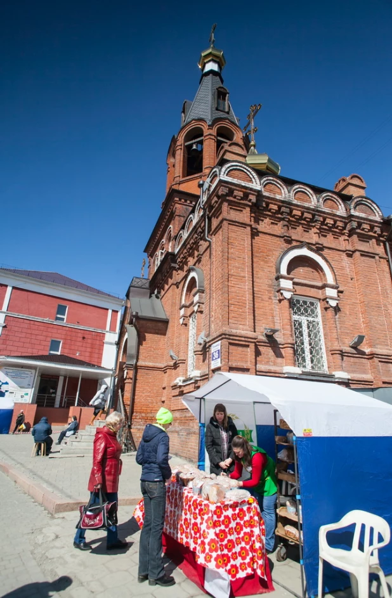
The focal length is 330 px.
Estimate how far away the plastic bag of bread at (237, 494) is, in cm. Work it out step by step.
Edges: (225, 493), (250, 496)
True span ≈ 27.2 cm
Span in pixels = √((250 − 225)² + (496 − 493)²) = 25 px
Depth = focal length × true span ÷ span in pixels = 330 × 27.2 ÷ 25 = 359.0 cm
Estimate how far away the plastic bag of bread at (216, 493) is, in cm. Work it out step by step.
Edges: (215, 484), (215, 502)
True span ≈ 19.6 cm
Span in pixels = 502 − 484 = 18 px
Depth = focal length × true span ÷ span in pixels = 330 × 19.6 ÷ 18 = 359.3 cm
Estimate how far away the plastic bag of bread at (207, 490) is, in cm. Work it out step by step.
Edges: (207, 480), (204, 499)
True span ≈ 21.3 cm
Span in pixels = √((207 − 204)² + (499 − 480)²) = 19 px
Depth = focal length × true span ÷ span in pixels = 330 × 21.3 ÷ 19 = 369.9 cm
